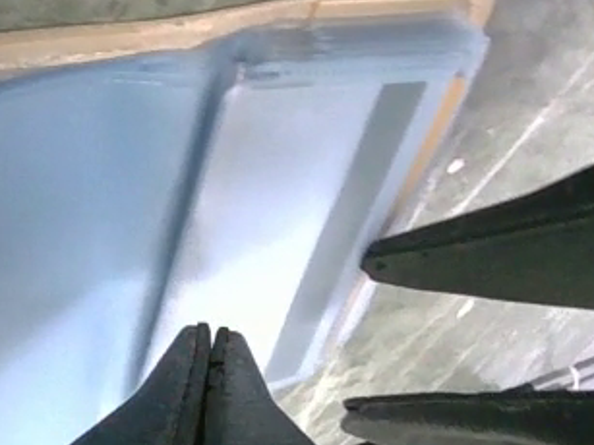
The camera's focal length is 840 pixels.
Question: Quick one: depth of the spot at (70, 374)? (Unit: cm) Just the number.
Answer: 16.5

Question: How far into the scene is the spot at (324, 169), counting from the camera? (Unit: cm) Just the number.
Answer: 17.1

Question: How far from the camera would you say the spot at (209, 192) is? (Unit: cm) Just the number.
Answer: 15.8

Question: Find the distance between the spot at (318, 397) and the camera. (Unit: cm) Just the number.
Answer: 29.2

